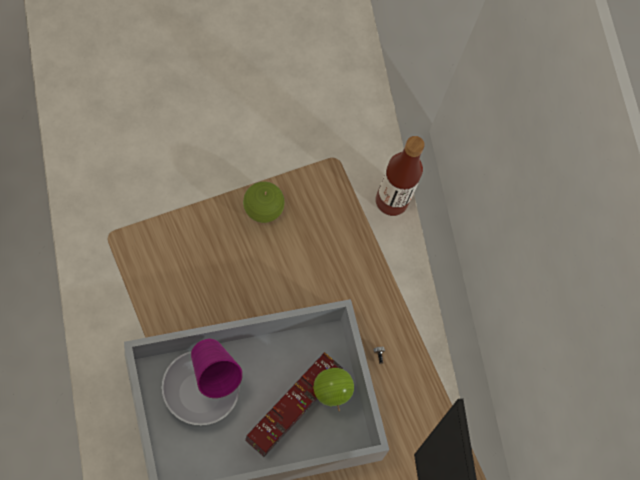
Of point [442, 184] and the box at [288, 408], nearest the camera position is the box at [288, 408].
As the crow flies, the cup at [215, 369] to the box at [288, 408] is 0.14 m.
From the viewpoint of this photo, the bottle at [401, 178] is 2.32 m away.
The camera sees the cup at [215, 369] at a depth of 2.26 m.
